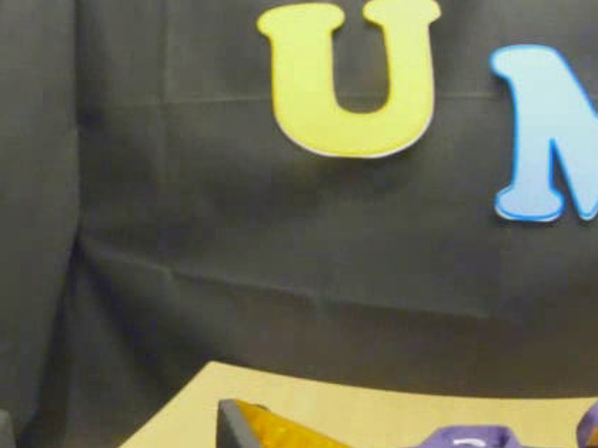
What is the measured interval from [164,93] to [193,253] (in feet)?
1.463

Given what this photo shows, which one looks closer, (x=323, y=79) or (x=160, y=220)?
(x=323, y=79)

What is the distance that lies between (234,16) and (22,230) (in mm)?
804

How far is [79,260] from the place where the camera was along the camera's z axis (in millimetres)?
1156

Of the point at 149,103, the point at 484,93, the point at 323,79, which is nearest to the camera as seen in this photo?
the point at 484,93

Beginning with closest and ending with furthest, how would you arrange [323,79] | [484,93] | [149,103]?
[484,93] → [323,79] → [149,103]

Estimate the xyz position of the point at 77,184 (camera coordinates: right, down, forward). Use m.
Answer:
(-0.625, -0.128, 1.183)

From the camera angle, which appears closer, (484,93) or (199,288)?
(484,93)

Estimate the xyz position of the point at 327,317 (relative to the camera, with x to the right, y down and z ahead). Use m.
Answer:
(0.067, 0.212, 0.925)

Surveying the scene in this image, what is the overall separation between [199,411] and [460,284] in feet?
1.798

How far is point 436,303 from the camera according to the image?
2.790ft

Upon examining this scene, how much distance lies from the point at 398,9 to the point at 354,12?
0.098 meters

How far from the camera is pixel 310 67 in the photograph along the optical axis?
90.3 centimetres

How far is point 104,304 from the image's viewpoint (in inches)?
44.80

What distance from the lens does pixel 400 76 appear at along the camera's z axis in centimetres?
83.0

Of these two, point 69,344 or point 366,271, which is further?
point 69,344

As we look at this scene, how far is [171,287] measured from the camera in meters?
1.053

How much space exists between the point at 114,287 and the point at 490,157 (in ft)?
3.134

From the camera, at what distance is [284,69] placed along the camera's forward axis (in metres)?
0.925

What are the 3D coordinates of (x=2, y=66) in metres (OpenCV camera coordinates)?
(-0.702, -0.458, 0.888)

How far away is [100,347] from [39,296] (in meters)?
0.248

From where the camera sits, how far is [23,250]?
39.16 inches

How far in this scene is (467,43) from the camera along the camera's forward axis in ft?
2.496
